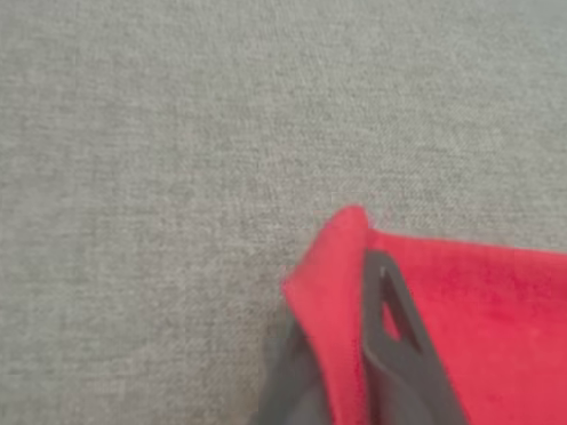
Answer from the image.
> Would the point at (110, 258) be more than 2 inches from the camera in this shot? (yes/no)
yes
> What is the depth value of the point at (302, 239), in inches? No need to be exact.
5 inches
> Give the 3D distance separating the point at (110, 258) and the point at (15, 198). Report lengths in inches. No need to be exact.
1 inch
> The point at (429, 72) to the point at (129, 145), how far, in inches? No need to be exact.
4 inches
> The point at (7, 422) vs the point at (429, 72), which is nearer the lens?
the point at (7, 422)
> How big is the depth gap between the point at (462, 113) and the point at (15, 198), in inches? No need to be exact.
2 inches
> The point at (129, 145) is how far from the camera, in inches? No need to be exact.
5 inches
